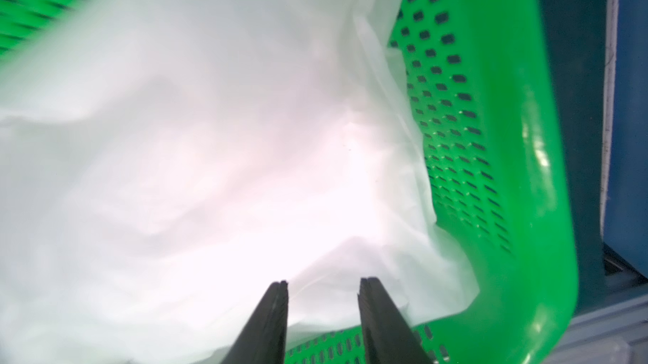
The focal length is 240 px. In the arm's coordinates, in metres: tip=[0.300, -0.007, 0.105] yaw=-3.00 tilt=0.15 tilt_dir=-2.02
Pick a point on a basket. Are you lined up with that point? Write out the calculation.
Basket: pixel (524, 181)
Going straight down, the gripper lands at: (316, 212)
Gap right in the picture ~ 0.081 m
Gap up in the picture ~ 0.043 m
Picture right, in the arm's axes = (cos(yaw), sin(yaw)) = (cos(-3.00), sin(-3.00)) = (-0.990, -0.141)
Picture up, in the arm's axes = (-sin(yaw), cos(yaw)) = (0.141, -0.990)
Move = gap right * picture right + gap up * picture up = 0.081 * (-0.990, -0.141) + 0.043 * (0.141, -0.990) = (-0.074, -0.054) m
Goal = tip + move = (0.300, -0.007) + (-0.074, -0.054) = (0.226, -0.061) m
Distance to move = sqrt((-0.074)**2 + (-0.054)**2) = 0.092 m
Lined up (within 0.02 m)? 0.092 >= 0.02, so no
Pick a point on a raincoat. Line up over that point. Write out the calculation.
Raincoat: pixel (198, 145)
Going straight down, the gripper lands at: (316, 212)
Gap right in the picture ~ -0.067 m
Gap up in the picture ~ 0.045 m
Picture right, in the arm's axes = (cos(yaw), sin(yaw)) = (cos(-3.00), sin(-3.00)) = (-0.990, -0.141)
Picture up, in the arm's axes = (-sin(yaw), cos(yaw)) = (0.141, -0.990)
Move = gap right * picture right + gap up * picture up = -0.067 * (-0.990, -0.141) + 0.045 * (0.141, -0.990) = (0.073, -0.035) m
Goal = tip + move = (0.300, -0.007) + (0.073, -0.035) = (0.373, -0.042) m
Distance to move = sqrt(0.073**2 + (-0.035)**2) = 0.081 m
Lined up already (within 0.02 m)? 0.081 >= 0.02, so no
